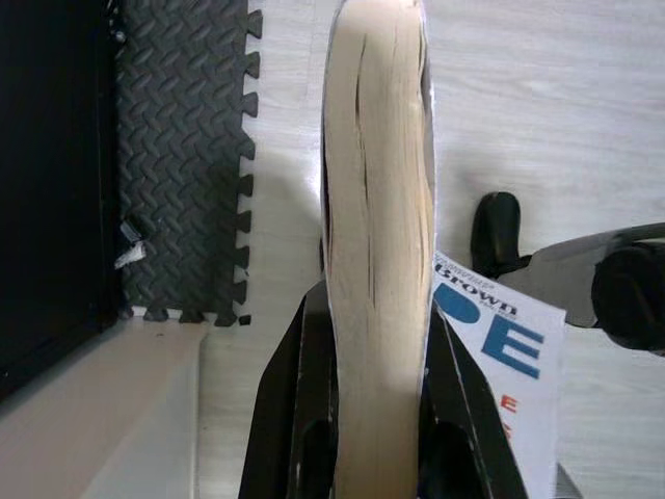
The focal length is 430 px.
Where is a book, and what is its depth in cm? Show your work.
Pixel: (377, 137)
Opposite edges: (324, 250), (432, 248)
Size in the image = √((432 − 324)² + (250 − 248)²) = 108 px
Real size ≈ 1.7 cm
Depth = focal length × real size ÷ size in the image = 430 × 1.7 ÷ 108 = 6.8 cm
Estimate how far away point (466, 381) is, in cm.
7.0
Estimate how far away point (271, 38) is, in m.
0.609
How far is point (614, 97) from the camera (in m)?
0.637
